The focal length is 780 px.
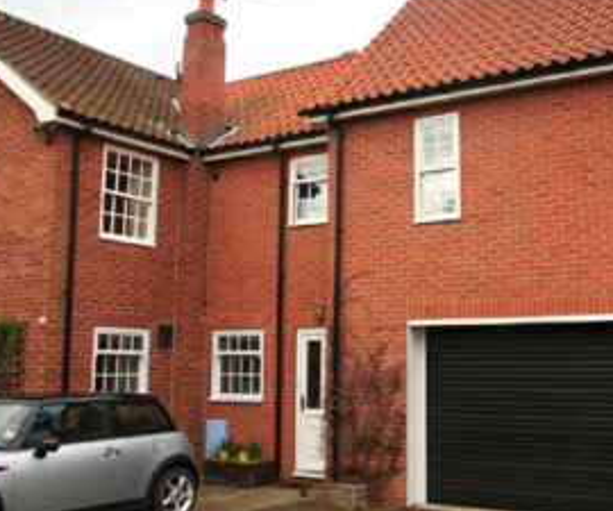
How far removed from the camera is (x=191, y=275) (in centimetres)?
1499

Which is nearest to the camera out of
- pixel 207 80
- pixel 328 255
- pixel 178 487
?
pixel 178 487

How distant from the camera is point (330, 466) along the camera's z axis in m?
11.6

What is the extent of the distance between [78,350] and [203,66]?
21.0 feet

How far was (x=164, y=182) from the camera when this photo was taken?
49.2ft

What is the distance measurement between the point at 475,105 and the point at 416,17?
11.3 feet

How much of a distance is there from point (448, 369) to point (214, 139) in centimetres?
727

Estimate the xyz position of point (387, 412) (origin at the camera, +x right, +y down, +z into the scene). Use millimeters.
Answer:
(1182, 2261, 11166)

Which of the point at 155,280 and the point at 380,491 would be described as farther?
the point at 155,280

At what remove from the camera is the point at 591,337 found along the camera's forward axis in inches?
381

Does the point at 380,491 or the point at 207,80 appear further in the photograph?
the point at 207,80

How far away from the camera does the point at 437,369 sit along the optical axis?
36.2ft

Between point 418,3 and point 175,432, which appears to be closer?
point 175,432

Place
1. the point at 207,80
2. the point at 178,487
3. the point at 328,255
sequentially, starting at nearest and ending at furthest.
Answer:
the point at 178,487 < the point at 328,255 < the point at 207,80

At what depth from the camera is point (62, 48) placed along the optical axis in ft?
55.1

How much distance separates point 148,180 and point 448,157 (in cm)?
617

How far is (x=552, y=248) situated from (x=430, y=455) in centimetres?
348

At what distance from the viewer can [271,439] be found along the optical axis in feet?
44.4

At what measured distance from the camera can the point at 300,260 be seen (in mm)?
13621

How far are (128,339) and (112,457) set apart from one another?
4.82 m

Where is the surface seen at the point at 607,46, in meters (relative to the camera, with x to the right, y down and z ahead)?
(3.92, -2.72, 9.69)

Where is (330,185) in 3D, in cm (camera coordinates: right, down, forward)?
(40, -112, 1231)

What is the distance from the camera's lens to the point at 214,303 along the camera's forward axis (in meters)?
14.8
